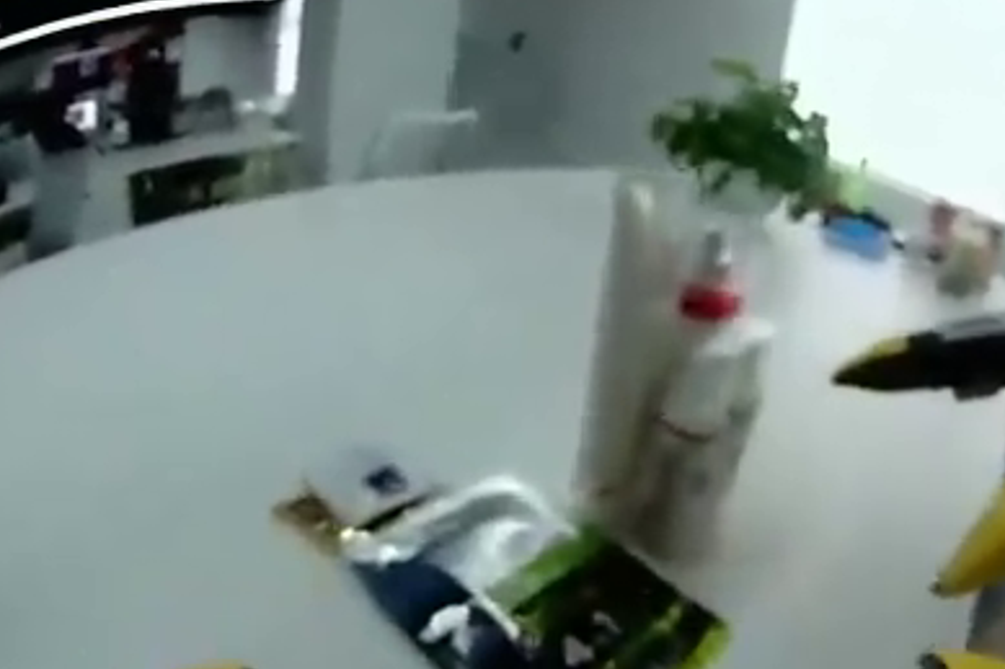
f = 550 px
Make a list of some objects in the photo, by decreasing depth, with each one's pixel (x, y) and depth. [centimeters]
- white chair: [412, 143]; 113.7 cm
- blue object: [861, 236]; 111.2 cm
- green potted plant: [750, 148]; 89.3 cm
- blue object: [409, 590]; 24.0 cm

